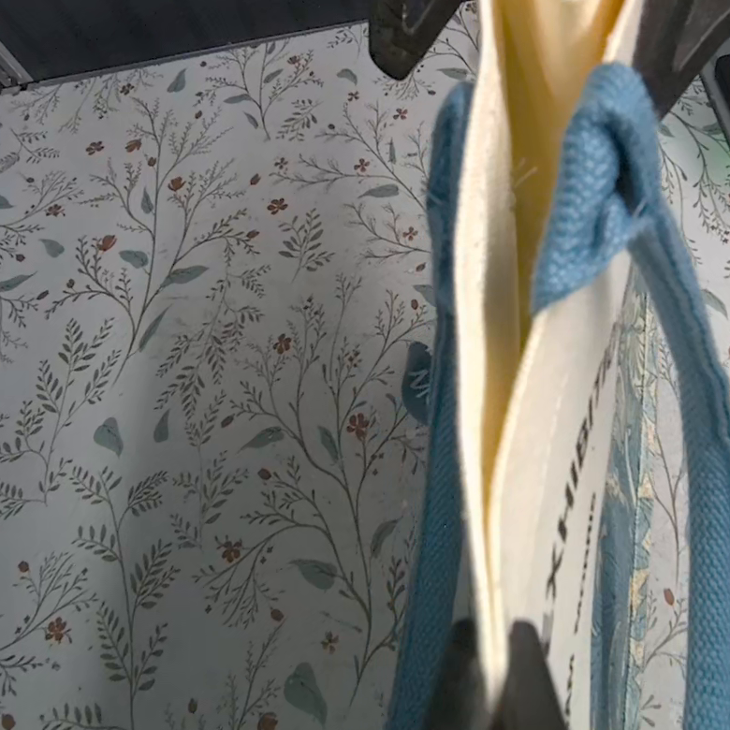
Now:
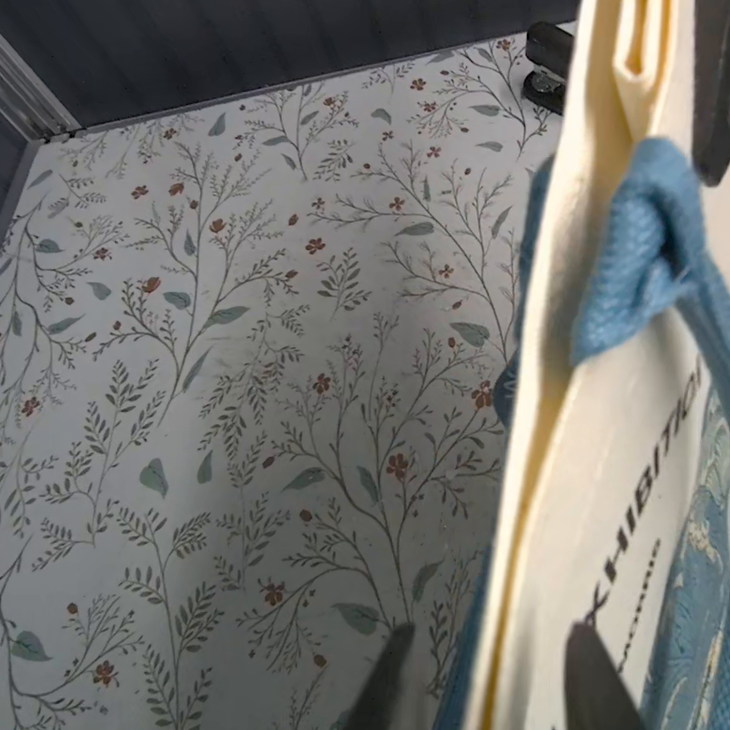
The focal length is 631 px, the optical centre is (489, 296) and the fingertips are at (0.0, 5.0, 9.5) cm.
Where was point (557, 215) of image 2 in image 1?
[480, 140]
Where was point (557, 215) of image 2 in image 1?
[480, 140]
